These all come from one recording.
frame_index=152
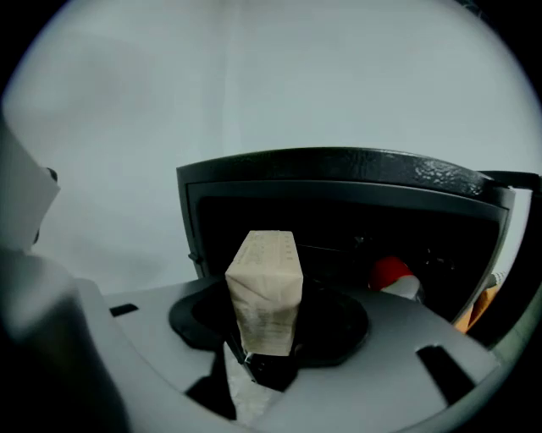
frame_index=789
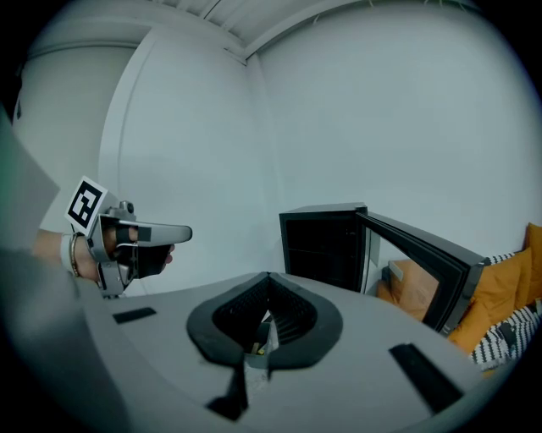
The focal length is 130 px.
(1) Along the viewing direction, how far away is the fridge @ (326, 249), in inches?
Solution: Depth: 21.3 inches.
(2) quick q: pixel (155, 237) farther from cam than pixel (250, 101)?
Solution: no
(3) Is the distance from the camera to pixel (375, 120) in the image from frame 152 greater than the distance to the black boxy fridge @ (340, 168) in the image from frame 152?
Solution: yes
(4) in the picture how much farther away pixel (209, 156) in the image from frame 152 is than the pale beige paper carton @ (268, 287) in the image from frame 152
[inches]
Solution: Around 15.4 inches, I think.
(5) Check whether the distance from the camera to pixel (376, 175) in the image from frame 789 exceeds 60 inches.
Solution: no
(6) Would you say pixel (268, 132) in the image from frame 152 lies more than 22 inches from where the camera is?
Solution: no
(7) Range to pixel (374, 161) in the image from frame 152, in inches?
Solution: The depth is 2.5 inches.
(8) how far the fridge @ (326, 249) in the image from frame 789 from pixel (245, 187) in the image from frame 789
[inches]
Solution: Best guess: 26.4 inches.
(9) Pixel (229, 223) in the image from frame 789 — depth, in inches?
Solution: The camera is 31.2 inches from pixel (229, 223) in the image from frame 789.
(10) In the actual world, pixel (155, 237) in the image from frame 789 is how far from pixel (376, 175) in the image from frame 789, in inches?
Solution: Close to 36.3 inches.
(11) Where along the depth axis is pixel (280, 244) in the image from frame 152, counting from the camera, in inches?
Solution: Its depth is about 3.6 inches.
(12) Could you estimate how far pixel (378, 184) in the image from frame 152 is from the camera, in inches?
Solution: Depth: 2.5 inches.
